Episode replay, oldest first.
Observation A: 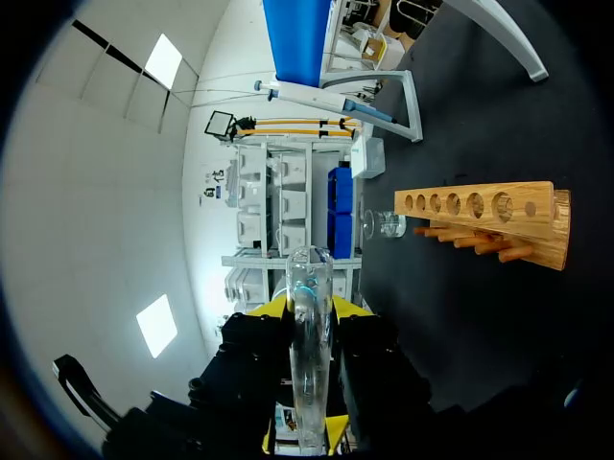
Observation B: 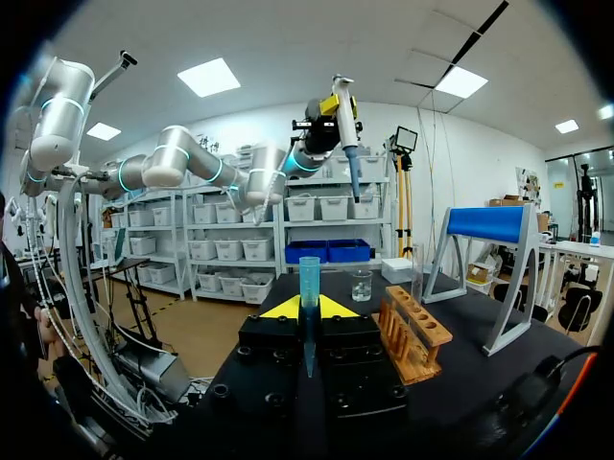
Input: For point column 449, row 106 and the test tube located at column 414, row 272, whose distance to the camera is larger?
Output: Between point column 449, row 106 and the test tube located at column 414, row 272, the one lying at greater depth is point column 449, row 106.
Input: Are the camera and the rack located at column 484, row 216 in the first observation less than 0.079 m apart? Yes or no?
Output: no
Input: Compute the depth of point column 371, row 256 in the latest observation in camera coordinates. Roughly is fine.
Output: The image puts point column 371, row 256 in the latest observation at a depth of 2.1 m.
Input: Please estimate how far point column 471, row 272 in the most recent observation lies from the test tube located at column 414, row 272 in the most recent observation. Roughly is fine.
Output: The vector from point column 471, row 272 in the most recent observation to the test tube located at column 414, row 272 in the most recent observation has a length of 2.2 m.
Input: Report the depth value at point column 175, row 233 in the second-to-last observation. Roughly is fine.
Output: The depth of point column 175, row 233 in the second-to-last observation is 2.2 m.
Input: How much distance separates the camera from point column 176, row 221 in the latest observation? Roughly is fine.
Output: The camera is separated from point column 176, row 221 in the latest observation by 2.3 m.
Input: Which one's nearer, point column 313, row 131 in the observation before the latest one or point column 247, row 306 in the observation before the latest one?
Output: Between point column 313, row 131 in the observation before the latest one and point column 247, row 306 in the observation before the latest one, the lens is nearest to point column 313, row 131 in the observation before the latest one.
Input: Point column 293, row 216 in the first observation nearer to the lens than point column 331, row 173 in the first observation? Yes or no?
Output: yes
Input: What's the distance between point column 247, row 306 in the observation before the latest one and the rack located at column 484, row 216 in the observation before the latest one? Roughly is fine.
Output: The distance from point column 247, row 306 in the observation before the latest one to the rack located at column 484, row 216 in the observation before the latest one is 2.2 m.
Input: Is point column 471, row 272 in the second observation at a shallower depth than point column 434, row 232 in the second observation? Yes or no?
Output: yes
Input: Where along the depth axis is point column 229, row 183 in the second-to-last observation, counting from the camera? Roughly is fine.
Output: From the lens, point column 229, row 183 in the second-to-last observation is about 2.3 m away.
